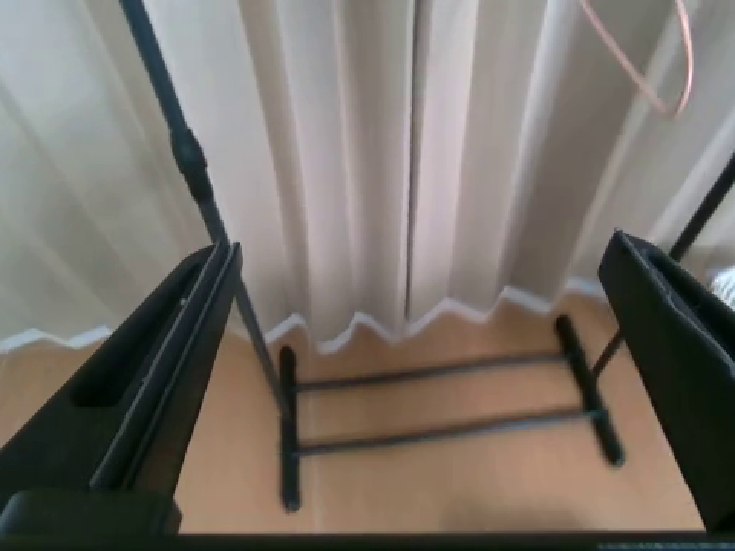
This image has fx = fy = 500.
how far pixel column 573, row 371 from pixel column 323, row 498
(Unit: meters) About 0.72 m.
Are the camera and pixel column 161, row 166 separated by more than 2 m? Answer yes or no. No.
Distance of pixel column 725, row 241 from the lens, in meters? Looks like 1.31 m.
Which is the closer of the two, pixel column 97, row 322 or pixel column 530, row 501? Pixel column 530, row 501, it seems.
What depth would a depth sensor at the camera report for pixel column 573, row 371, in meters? About 1.31 m.
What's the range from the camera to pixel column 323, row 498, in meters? That's 1.15 m.
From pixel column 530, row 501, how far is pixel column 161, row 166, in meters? I'd say 1.06 m.
